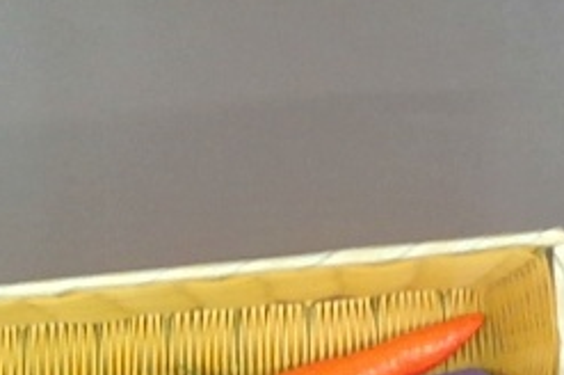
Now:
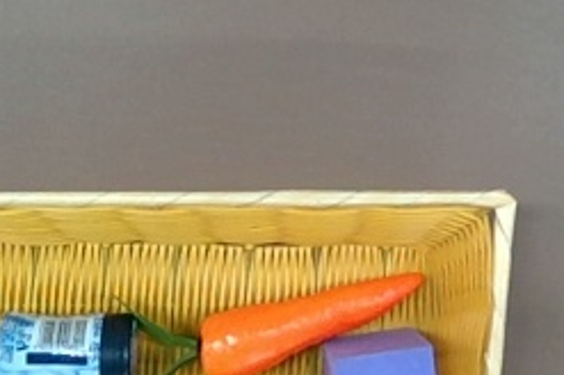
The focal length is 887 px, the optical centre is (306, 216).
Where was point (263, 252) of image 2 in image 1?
[323, 307]
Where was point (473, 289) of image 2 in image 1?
[537, 325]
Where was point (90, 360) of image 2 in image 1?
out of view
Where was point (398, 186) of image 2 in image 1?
[450, 228]
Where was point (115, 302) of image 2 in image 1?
[180, 371]
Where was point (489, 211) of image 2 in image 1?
[547, 249]
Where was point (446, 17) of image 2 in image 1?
[482, 57]
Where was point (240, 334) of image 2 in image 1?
out of view
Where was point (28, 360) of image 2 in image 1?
out of view
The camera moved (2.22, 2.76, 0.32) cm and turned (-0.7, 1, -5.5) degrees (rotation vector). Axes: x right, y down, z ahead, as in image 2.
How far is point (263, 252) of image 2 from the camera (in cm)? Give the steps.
In image 1: (323, 307)
Lens distortion: small
With the camera's turn undone = (323, 307) rotated by (0.7, -1, 5.5) degrees = (299, 297)
Parallax in y = 297 - 252 = 45 px
Pixels from centre = 297 - 216 = 81 px
Depth = (focal length * move down - pixels from centre * move ahead) / parallax = (887 * 2.76 - 81 * 0.32) / 45 = (2448.12 - 25.92) / 45 = 2422.2 / 45 = 53.8 cm
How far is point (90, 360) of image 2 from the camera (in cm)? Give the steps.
In image 1: out of view, so can't triangulate
Depth by eye ~ 50.2 cm
